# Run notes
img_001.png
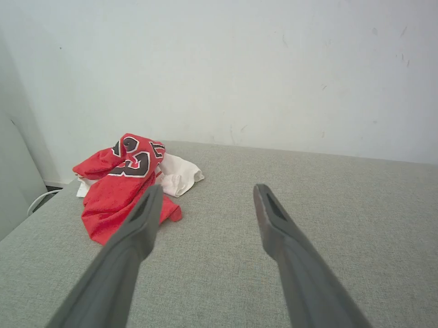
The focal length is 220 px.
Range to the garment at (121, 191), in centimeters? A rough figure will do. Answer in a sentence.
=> I'd say 31 centimetres.
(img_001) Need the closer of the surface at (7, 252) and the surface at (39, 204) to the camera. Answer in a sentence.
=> It's the surface at (7, 252).
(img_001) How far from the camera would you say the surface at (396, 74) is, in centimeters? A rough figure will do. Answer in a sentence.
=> The surface at (396, 74) sits about 55 centimetres away.
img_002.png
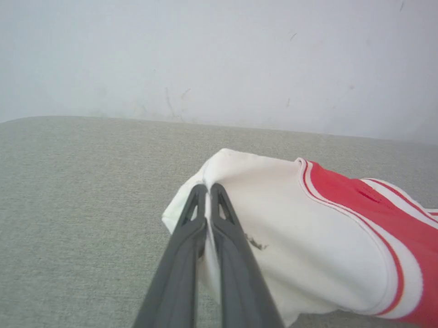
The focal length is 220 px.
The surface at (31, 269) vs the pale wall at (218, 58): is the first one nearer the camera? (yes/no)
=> Yes.
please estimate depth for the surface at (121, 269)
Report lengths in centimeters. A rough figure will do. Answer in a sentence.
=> I'd estimate 16 centimetres.
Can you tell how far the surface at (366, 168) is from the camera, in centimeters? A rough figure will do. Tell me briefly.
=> Depth: 28 centimetres.
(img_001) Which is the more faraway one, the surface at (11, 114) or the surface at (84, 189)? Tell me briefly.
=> The surface at (11, 114), by depth.
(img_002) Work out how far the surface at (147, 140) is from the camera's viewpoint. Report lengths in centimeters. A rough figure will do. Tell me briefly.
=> 29 centimetres or so.
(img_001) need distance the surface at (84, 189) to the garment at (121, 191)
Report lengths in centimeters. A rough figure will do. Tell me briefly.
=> 11 centimetres or so.
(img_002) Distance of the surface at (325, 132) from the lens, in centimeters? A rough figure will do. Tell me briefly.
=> Somewhere near 55 centimetres.
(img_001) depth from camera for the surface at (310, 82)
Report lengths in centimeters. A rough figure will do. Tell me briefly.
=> Approximately 59 centimetres.
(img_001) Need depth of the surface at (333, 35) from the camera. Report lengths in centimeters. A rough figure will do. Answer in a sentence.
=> It's 53 centimetres away.
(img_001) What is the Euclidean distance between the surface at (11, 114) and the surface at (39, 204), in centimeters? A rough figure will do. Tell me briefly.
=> approx 38 centimetres
